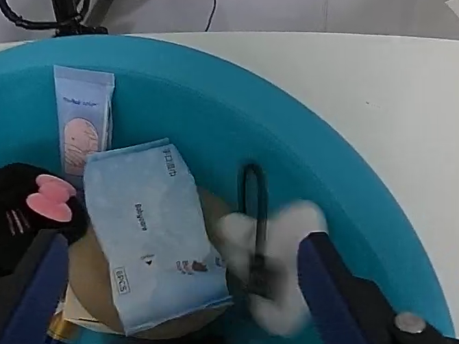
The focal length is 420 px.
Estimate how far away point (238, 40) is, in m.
0.284
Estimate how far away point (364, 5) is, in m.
1.188
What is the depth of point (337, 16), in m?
1.188
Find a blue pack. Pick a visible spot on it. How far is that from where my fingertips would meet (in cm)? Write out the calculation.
Where the fingertips would meet: pixel (183, 246), depth ~ 12.9 cm
Blue pack: pixel (167, 271), depth ~ 13.7 cm
Ahead = object depth - fingertip depth = 13.7 - 12.9 = 0.8 cm
Right of the fingertips ~ -0.5 cm
Down from the fingertips ~ 1.1 cm
Total distance = sqrt(ahead**2 + right**2 + down**2) = sqrt(0.8**2 + (-0.5)**2 + 1.1**2) = 1.4 cm
